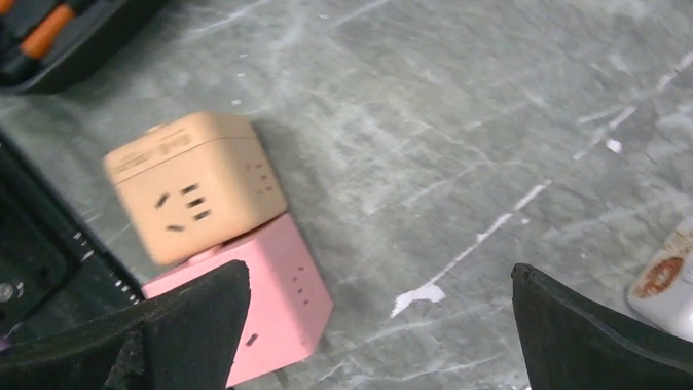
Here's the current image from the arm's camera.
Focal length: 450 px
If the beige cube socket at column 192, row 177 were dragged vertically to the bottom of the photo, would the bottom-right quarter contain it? no
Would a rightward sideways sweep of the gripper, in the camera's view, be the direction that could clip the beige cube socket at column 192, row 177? no
